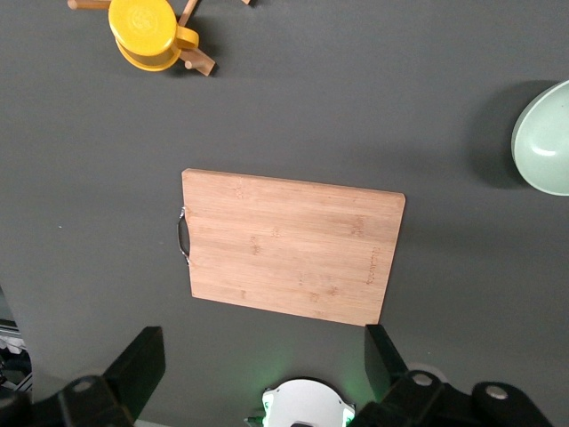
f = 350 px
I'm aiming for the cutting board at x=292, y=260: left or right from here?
Right.
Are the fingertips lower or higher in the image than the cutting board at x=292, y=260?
Lower.
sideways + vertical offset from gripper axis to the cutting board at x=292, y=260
0.7 inches to the right, 1.6 inches down.
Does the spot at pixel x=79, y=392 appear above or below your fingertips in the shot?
Below.
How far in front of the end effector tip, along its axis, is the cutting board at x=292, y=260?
~15.1 inches.
